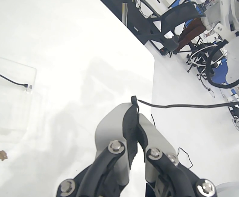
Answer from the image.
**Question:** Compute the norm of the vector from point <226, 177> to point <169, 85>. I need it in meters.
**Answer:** 1.92 meters.

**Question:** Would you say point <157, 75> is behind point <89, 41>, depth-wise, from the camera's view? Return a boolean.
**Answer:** True

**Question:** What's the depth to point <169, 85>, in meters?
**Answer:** 2.53 meters.

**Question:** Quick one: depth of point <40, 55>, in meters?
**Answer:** 0.28 meters.

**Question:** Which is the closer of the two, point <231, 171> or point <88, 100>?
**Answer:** Point <88, 100>.

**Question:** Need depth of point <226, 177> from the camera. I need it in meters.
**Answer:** 2.16 meters.

